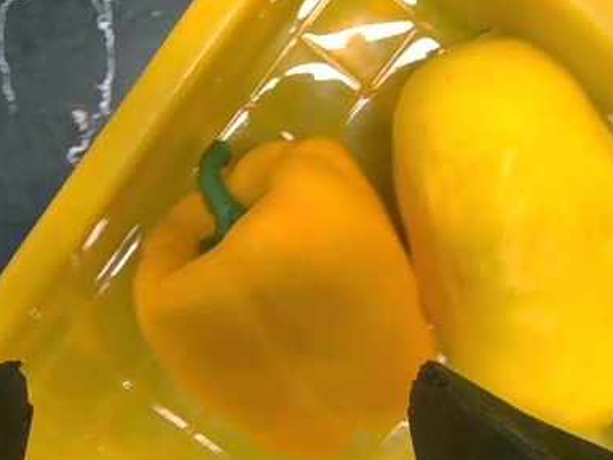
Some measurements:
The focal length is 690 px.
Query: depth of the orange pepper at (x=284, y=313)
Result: 16.4 cm
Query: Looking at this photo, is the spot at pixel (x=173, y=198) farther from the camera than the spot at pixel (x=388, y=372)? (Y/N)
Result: Y
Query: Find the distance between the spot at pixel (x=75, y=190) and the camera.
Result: 16.8 cm
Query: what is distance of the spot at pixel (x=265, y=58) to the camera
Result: 22.1 cm
